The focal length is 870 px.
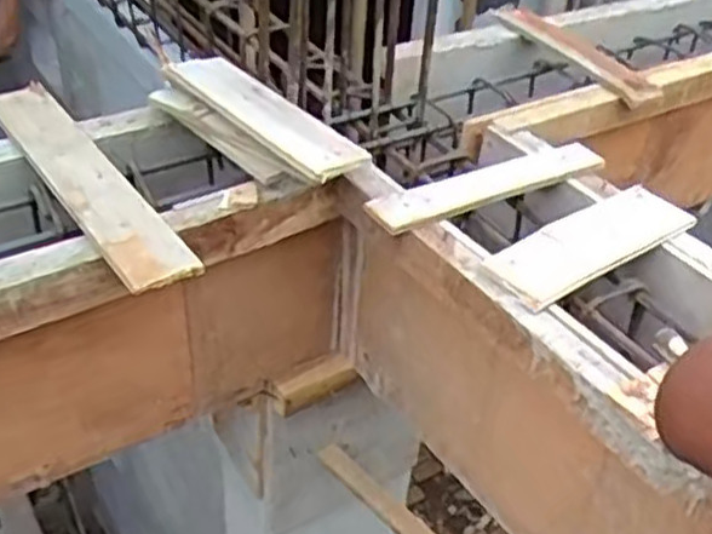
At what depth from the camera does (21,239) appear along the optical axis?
92.3cm

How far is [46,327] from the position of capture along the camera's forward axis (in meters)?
0.901

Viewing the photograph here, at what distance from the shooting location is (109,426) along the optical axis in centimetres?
107.1

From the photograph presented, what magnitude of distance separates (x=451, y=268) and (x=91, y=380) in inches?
16.91

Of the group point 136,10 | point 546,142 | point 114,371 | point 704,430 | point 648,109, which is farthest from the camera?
point 136,10

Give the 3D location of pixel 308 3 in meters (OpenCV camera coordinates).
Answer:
(-0.061, -0.336, 1.099)

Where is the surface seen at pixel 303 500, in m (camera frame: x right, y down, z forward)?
(-0.089, 0.395, 1.481)

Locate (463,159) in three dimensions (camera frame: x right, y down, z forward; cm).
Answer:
(14.7, -14.7, 117.9)

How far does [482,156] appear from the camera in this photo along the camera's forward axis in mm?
1169

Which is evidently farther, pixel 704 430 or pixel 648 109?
pixel 648 109

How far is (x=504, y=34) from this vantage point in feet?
4.592

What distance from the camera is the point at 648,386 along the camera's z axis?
782mm

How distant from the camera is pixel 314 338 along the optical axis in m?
1.248

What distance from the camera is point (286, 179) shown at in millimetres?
1014

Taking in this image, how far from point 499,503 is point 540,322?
28.7 cm

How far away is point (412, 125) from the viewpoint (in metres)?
1.265

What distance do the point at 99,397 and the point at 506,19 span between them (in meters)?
0.883

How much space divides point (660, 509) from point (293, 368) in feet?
1.876

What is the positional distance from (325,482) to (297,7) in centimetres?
80.5

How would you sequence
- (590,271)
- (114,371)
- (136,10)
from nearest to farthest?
(590,271)
(114,371)
(136,10)

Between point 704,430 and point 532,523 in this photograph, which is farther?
point 532,523

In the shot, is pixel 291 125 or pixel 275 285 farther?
pixel 275 285

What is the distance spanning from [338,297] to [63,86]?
60.26 inches
